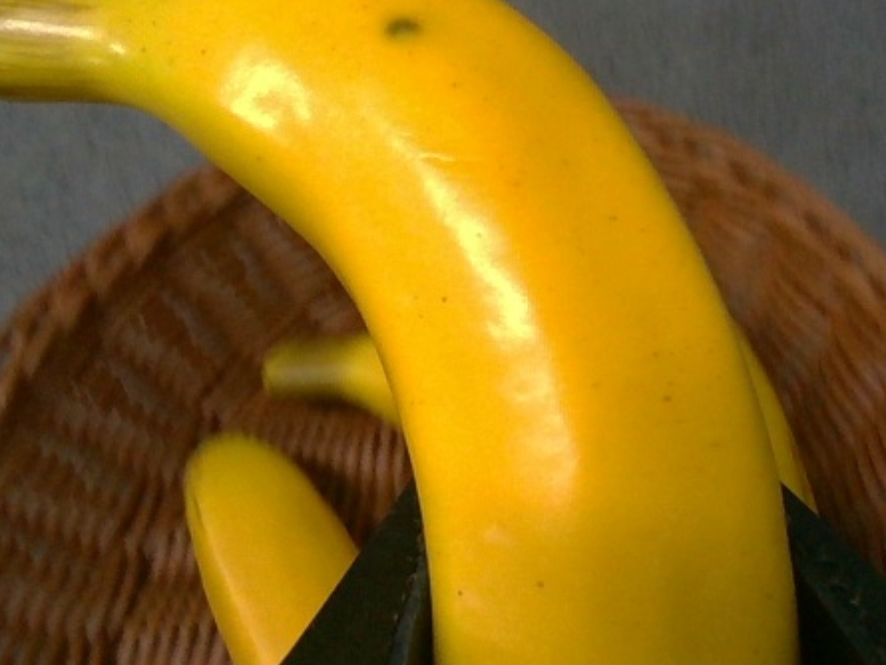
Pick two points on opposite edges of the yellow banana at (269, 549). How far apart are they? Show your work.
True size: about 3.2 cm
Edge pixels: (201, 578), (339, 521)
Size in pixels = sqrt((339 - 201)^2 + (578 - 521)^2) = 149 px
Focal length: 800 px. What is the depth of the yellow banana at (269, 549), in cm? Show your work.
Depth = focal length * true size / size in pixels = 800 * 3.2 / 149 = 17.2 cm
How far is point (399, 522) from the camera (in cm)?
8.5
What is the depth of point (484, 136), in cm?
7.7
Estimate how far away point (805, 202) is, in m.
0.213
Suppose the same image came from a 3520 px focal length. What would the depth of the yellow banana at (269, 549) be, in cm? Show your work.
Depth = focal length * true size / size in pixels = 3520 * 3.2 / 149 = 75.6 cm
